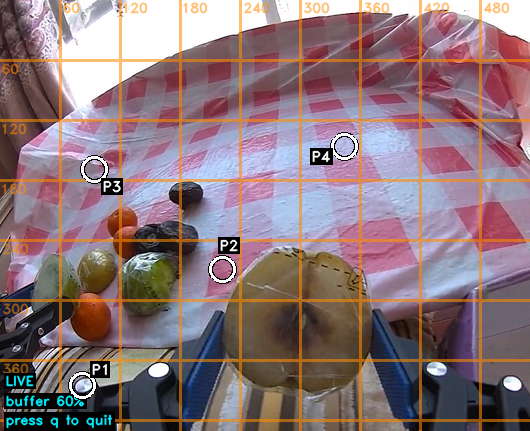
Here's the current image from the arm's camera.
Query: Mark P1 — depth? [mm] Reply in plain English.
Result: About 61 mm.
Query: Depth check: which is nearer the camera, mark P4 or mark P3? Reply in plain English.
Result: The nearer one is mark P4.
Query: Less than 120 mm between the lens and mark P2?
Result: no
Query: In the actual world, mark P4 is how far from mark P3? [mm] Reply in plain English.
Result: That's roughly 502 mm.
